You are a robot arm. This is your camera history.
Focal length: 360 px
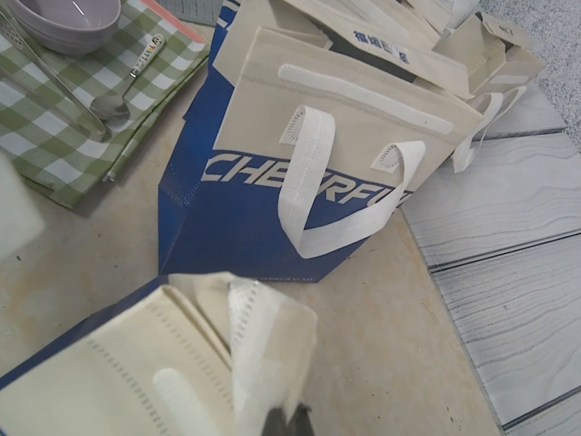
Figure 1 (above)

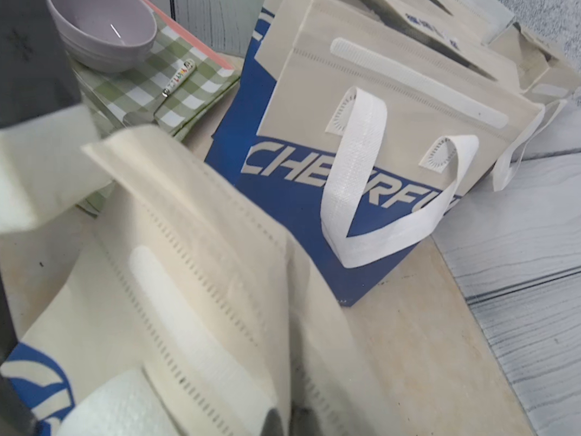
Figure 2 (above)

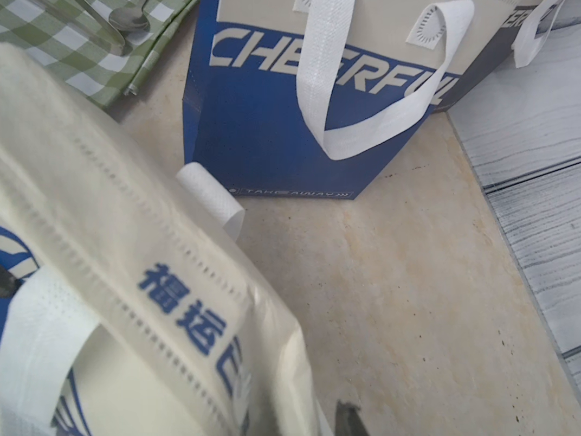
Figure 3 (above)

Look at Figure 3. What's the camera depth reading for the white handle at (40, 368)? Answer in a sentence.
Looking through the camera, the white handle at (40, 368) is about 4.7 inches away.
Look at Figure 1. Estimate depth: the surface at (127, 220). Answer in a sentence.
The surface at (127, 220) is at a depth of 14.9 inches.
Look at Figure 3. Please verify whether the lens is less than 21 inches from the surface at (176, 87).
yes
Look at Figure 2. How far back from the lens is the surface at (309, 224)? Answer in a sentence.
From the look of it, the surface at (309, 224) is 11.7 inches from the camera.
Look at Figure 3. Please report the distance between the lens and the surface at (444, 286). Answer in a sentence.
The depth of the surface at (444, 286) is 17.2 inches.
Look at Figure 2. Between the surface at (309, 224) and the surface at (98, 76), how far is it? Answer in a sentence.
Going straight from the surface at (98, 76) to the surface at (309, 224) covers 12.1 inches.
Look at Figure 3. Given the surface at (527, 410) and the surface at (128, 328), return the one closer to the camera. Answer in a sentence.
Of the surface at (527, 410) and the surface at (128, 328), the one in front from the camera's view is the surface at (128, 328).
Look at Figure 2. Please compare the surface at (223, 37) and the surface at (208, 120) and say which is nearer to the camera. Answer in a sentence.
Of the surface at (223, 37) and the surface at (208, 120), the lower depth value goes to the surface at (208, 120).
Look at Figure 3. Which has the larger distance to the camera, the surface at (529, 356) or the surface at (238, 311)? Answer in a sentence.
From the camera's viewpoint, the farther of the surface at (529, 356) and the surface at (238, 311) is the surface at (529, 356).
